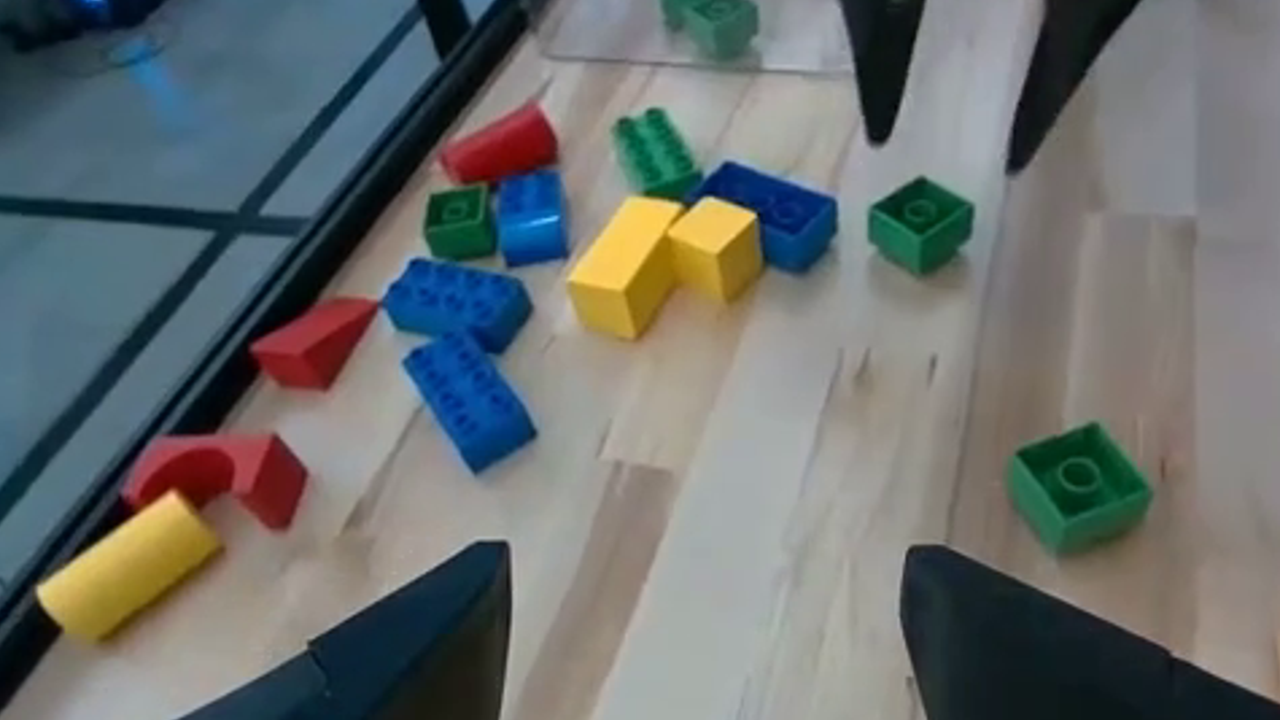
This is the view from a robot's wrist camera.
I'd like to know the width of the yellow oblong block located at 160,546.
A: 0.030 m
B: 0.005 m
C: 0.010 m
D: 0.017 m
A
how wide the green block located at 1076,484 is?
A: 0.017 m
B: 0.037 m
B
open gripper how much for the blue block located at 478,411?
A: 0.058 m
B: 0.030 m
B
